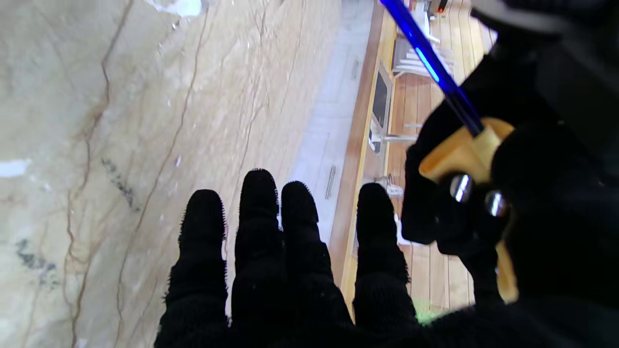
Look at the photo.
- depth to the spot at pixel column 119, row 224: 165 mm
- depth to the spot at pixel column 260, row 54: 321 mm
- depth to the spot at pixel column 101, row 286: 158 mm
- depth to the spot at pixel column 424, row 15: 771 mm
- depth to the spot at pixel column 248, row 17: 274 mm
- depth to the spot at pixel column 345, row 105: 656 mm
